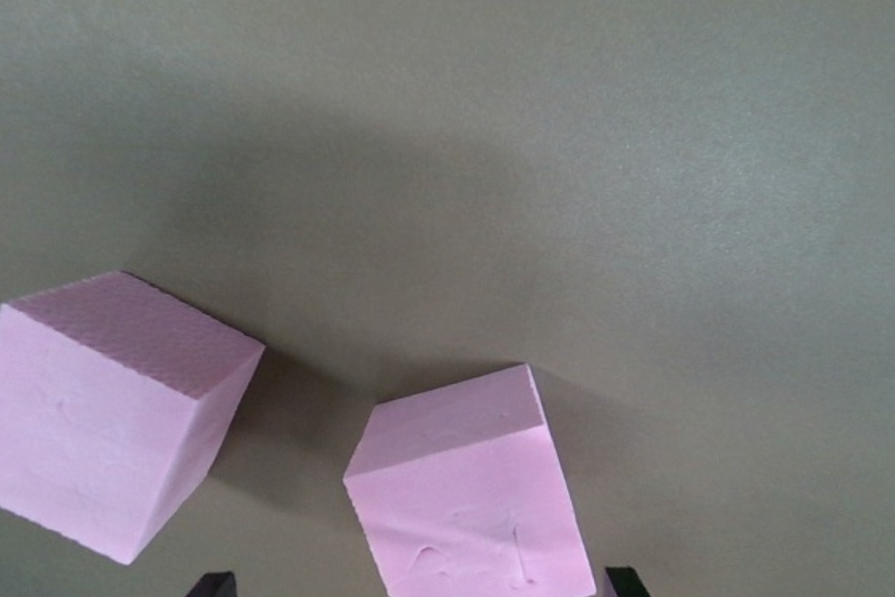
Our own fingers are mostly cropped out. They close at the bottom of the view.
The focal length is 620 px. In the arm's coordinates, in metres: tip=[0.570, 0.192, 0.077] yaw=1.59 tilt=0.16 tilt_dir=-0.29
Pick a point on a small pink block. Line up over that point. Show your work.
Small pink block: at (468, 520)
Spot straight below the gripper: (428, 533)
Offset right in the image ≈ 0.012 m
Offset up in the image ≈ 0.005 m
Image right, in the arm's axes = (cos(yaw), sin(yaw)) = (cos(1.59), sin(1.59)) = (-0.019, 1.000)
Image up, in the arm's axes = (-sin(yaw), cos(yaw)) = (-1.000, -0.019)
Move = offset right · image right + offset up · image up = 0.012 · (-0.019, 1.000) + 0.005 · (-1.000, -0.019) = (-0.005, 0.012) m
Goal = tip + move = (0.570, 0.192) + (-0.005, 0.012) = (0.565, 0.204) m
Distance to move = √((-0.005)² + 0.012²) = 0.013 m
Lined up before the move (within 0.02 m)? 0.013 < 0.02, so yes
